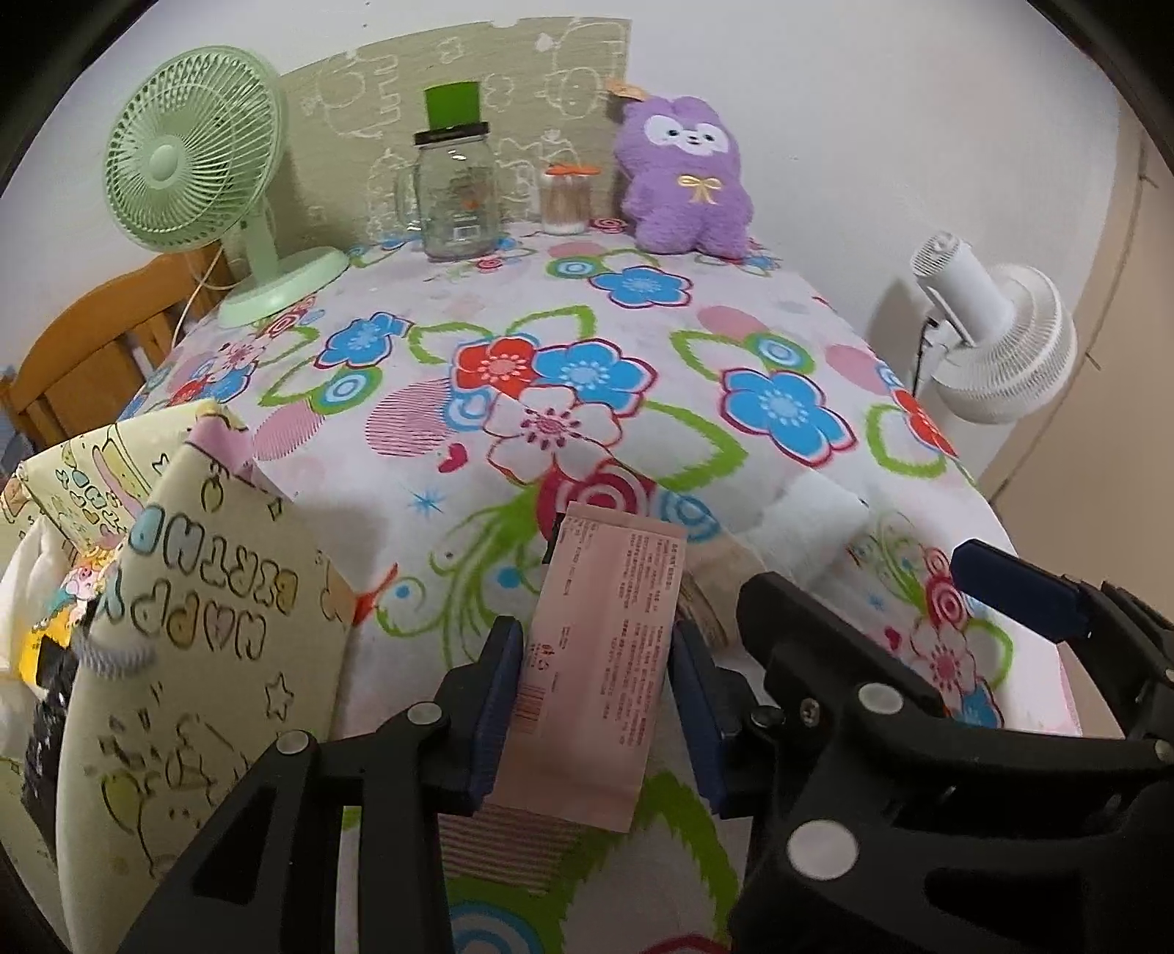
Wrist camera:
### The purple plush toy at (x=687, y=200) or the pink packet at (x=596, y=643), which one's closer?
pink packet

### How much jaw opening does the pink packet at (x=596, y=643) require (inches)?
1.4

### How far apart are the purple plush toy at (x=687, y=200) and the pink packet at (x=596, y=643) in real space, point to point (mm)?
419

